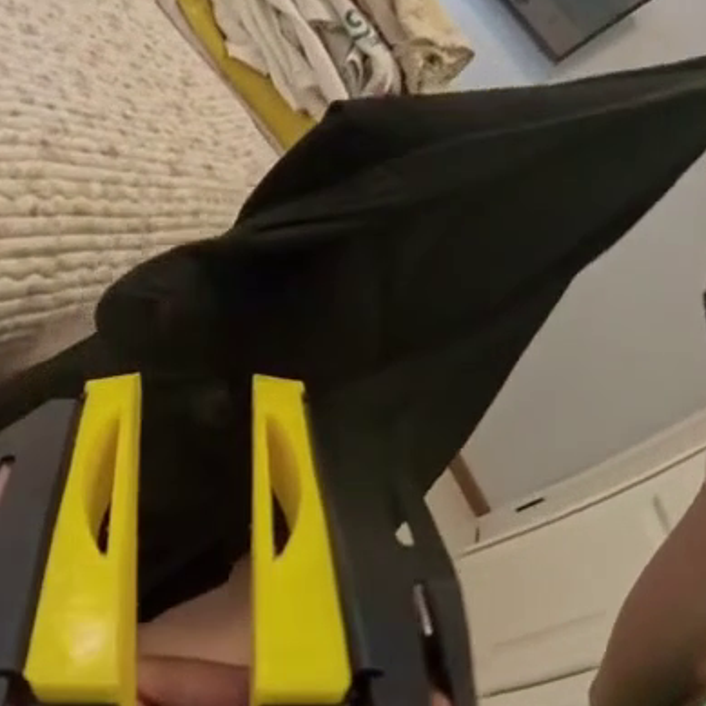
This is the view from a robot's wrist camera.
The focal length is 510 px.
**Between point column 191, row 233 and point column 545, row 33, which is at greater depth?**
point column 545, row 33

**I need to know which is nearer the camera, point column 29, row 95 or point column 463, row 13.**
point column 29, row 95

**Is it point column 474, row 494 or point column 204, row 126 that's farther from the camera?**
point column 474, row 494

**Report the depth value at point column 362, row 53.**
54.3 centimeters

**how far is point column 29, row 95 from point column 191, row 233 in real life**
14.8 centimeters

